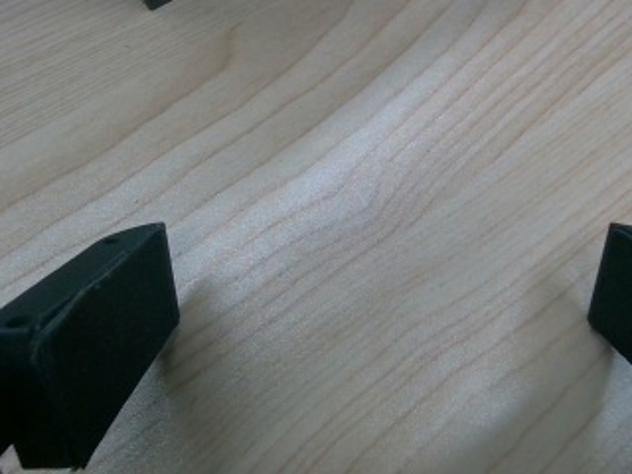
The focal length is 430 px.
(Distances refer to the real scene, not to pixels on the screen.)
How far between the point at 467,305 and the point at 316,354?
0.04 metres

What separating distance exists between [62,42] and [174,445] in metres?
0.12

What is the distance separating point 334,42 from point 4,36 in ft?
0.33

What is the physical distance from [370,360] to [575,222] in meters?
0.06

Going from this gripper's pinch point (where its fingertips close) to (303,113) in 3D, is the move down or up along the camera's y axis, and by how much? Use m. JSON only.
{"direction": "up", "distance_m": 0.036}

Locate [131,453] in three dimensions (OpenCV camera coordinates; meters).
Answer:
(-0.036, 0.042, 0.085)

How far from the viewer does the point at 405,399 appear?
8.6 cm

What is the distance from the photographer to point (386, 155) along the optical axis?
0.11 metres

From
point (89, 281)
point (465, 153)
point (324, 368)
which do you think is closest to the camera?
point (89, 281)

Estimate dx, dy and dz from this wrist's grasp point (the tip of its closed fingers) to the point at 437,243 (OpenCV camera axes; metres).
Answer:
(0.011, 0.000, -0.011)

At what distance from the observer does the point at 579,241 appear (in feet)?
0.32

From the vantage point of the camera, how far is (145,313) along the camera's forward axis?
0.08 m

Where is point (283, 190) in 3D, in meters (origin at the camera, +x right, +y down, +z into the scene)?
(-0.008, -0.012, 0.109)

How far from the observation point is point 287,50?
0.13 m

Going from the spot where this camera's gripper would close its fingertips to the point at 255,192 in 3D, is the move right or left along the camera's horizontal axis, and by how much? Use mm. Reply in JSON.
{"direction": "left", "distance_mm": 33}

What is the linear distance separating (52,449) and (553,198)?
0.368ft

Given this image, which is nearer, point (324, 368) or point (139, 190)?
point (324, 368)

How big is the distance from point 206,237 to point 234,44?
0.07 meters

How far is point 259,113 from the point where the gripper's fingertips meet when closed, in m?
0.05

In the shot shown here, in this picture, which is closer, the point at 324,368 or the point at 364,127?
the point at 324,368

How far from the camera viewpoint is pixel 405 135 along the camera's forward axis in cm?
11.4

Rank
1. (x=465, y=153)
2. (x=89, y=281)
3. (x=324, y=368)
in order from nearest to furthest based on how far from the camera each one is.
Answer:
1. (x=89, y=281)
2. (x=324, y=368)
3. (x=465, y=153)

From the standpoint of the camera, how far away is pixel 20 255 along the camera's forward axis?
4.13 inches

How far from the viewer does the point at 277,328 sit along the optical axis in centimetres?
9.4

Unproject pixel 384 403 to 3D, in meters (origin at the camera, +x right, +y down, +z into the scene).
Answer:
(0.014, 0.034, 0.086)

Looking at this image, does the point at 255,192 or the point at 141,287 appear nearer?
the point at 141,287

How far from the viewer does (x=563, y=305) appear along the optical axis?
0.301 ft
